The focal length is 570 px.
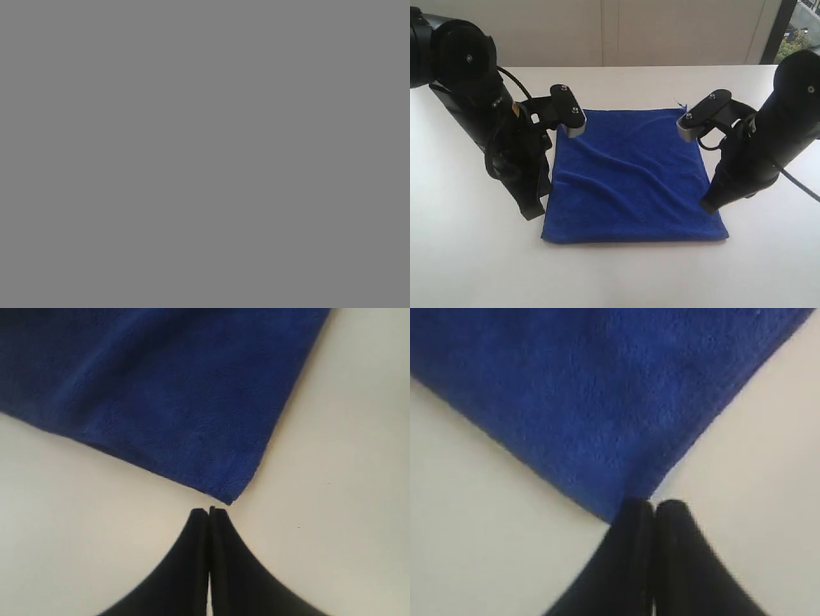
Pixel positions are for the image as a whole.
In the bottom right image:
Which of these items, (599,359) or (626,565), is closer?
(626,565)

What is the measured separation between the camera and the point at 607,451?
0.695 ft

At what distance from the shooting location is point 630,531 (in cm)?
10.1

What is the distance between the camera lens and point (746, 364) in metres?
0.21

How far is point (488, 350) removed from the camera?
0.20 m

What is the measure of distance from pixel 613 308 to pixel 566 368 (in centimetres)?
2.8

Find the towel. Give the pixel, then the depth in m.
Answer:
(607, 313), 0.200 m

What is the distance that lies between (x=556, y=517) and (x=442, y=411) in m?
0.06

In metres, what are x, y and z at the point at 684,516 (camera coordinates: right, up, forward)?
(0.013, -0.010, 0.108)

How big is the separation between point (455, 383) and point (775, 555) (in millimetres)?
136

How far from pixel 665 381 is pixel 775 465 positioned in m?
0.05

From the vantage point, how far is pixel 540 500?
0.22 metres

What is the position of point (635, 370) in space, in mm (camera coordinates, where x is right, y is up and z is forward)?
(7, 33, 205)

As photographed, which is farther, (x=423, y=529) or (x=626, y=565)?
(x=423, y=529)

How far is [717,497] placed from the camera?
220 millimetres

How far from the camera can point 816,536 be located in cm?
22.6

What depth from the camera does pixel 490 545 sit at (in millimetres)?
219

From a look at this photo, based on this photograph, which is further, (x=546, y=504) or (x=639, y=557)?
(x=546, y=504)
